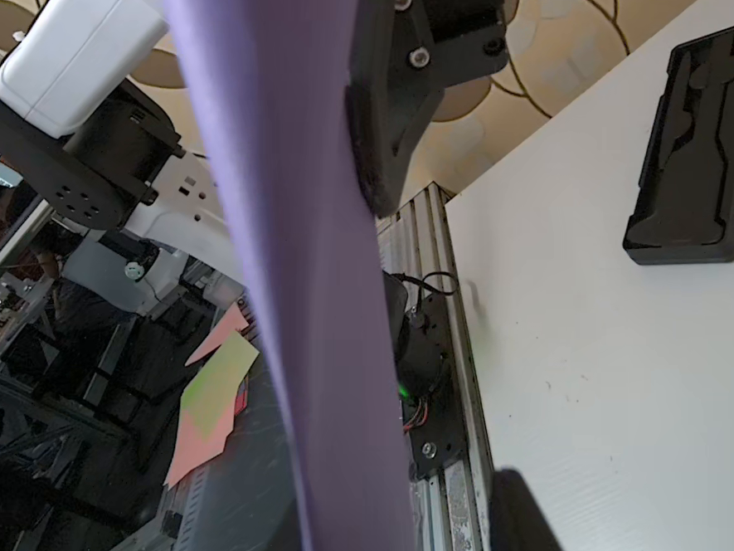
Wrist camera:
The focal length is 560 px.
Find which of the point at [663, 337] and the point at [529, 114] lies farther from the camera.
The point at [529, 114].

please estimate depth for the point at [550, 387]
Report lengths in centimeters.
About 51.3 cm.

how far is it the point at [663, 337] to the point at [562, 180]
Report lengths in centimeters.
About 23.8 cm.

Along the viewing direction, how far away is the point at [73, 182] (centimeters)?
About 42.5 cm.

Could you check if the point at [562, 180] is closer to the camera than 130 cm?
Yes.

